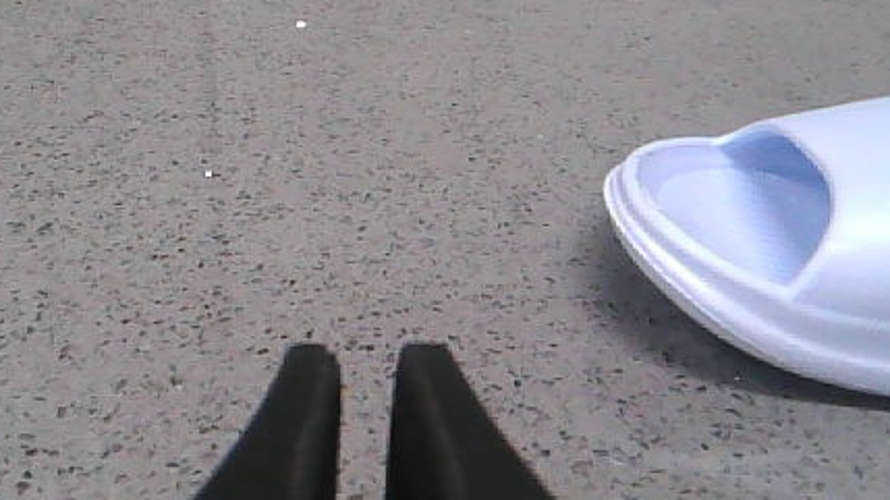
claw tip to the slipper seen at x=868, y=243 distance:
15.9 cm.
